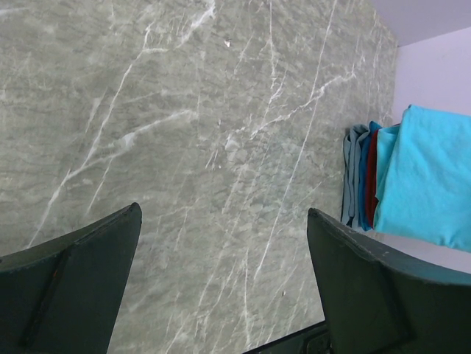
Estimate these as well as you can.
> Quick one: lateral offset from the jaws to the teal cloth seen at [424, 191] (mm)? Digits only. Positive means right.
312
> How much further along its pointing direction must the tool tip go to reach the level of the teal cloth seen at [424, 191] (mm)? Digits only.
202
